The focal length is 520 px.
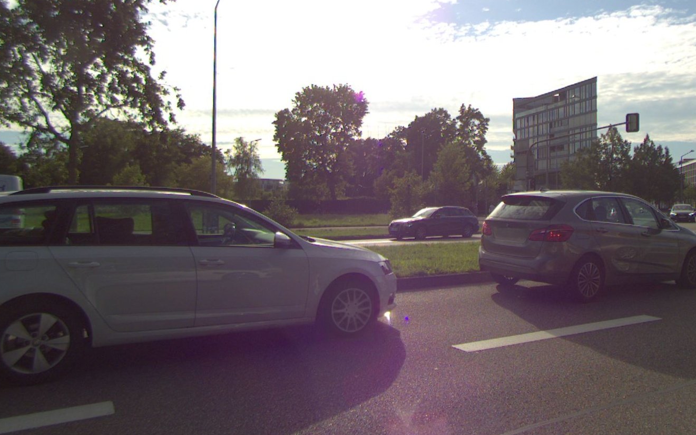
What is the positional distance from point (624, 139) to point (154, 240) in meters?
84.3

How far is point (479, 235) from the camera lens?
322 inches

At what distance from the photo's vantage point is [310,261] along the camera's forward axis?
5.17 meters

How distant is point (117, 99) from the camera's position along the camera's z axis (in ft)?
68.7

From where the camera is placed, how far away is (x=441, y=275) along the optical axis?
8.56m

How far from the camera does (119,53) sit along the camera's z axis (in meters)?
19.1

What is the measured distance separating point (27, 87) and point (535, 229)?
62.4ft

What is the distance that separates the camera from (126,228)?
4.97 meters

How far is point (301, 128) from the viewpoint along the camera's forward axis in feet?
261

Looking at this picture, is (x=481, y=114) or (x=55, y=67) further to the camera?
(x=481, y=114)

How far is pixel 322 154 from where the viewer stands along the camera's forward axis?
257ft

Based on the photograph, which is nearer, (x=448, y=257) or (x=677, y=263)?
(x=677, y=263)

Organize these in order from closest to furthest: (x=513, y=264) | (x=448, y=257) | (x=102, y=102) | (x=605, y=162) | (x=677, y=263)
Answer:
(x=513, y=264), (x=677, y=263), (x=448, y=257), (x=102, y=102), (x=605, y=162)

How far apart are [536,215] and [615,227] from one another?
134cm

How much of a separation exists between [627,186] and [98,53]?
74.7 metres

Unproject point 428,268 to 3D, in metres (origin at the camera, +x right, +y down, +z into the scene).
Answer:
(1.38, 0.83, 8.73)

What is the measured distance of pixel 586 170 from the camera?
234 feet

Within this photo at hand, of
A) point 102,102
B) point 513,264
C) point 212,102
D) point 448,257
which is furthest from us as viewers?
point 212,102

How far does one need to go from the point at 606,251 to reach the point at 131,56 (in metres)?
18.2

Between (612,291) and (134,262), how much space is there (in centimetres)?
666

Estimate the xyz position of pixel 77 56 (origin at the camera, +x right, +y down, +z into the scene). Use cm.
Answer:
(-985, -570, 1947)

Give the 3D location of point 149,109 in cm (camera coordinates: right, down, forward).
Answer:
(-764, -405, 2054)

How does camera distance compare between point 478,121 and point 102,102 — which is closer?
point 102,102
